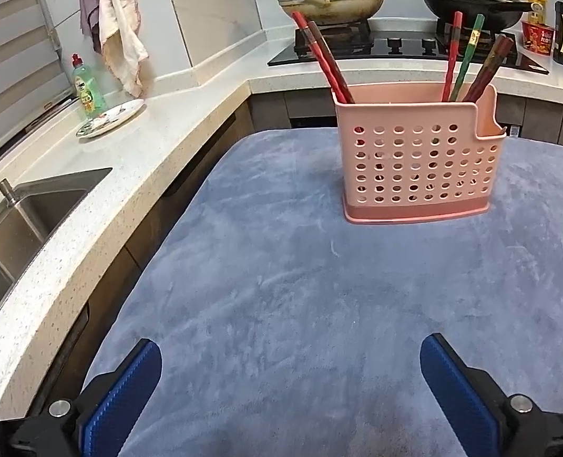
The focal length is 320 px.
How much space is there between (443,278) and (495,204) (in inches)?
5.98

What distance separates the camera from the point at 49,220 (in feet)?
2.02

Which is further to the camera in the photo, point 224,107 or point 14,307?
point 224,107

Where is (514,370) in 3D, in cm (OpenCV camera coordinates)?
(20.0, 11.9, 20.3)

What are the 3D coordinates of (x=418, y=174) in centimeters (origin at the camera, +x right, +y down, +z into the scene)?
(14.2, -5.7, 31.4)

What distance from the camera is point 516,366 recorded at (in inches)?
8.06

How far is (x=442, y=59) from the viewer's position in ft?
2.15

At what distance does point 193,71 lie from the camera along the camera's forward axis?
0.74m

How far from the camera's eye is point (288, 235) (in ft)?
1.23

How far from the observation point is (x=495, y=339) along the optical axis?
0.754ft

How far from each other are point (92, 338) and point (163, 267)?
0.13m

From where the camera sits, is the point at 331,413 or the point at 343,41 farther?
the point at 343,41

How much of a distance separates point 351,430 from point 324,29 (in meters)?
1.01

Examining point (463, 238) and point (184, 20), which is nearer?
point (463, 238)

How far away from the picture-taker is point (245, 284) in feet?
1.09

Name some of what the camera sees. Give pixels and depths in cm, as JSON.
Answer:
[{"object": "pink perforated utensil holder", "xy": [422, 161], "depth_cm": 30.2}, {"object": "small plate", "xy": [110, 116], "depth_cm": 74.6}, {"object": "blue-grey cloth", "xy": [314, 301], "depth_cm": 30.1}]

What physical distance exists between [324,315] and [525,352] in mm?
195

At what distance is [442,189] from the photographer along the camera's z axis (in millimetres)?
324
